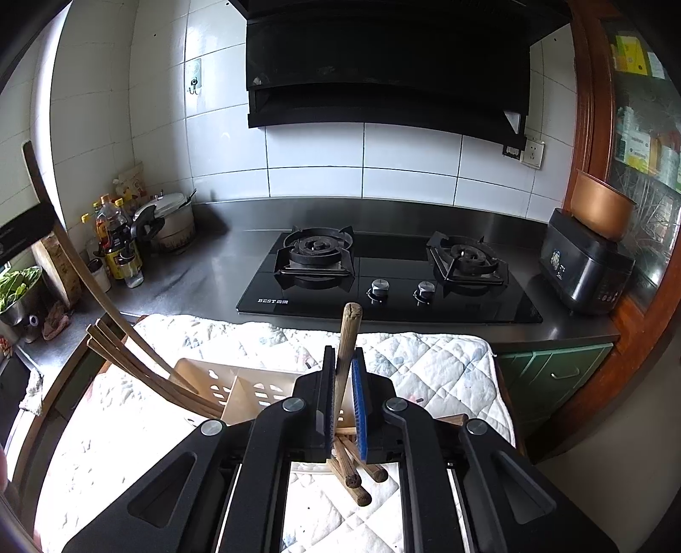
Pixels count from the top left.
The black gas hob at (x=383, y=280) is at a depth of 60 centimeters.
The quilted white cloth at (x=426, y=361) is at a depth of 42 centimeters.
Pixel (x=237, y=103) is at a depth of 69 centimeters.
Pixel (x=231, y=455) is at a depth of 6 centimeters.
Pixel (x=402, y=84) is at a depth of 56 centimeters.
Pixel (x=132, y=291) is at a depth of 62 centimeters.
